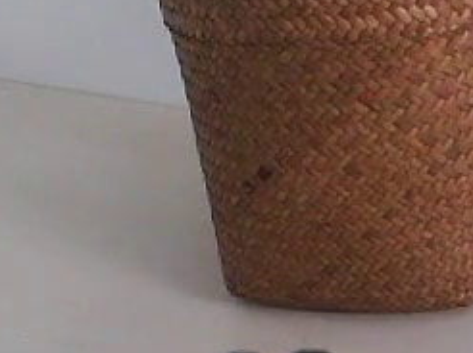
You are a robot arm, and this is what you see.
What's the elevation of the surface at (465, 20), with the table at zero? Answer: About 185 millimetres.
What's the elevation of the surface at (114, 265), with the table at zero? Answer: About 0 millimetres.
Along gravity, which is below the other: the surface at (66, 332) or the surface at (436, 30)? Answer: The surface at (66, 332).
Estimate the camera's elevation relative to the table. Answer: About 336 millimetres.
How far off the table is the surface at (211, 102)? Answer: About 146 millimetres.
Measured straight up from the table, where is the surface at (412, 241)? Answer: About 58 millimetres.
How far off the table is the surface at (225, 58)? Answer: About 176 millimetres.
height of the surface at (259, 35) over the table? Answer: About 191 millimetres.
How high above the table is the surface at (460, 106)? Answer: About 135 millimetres.
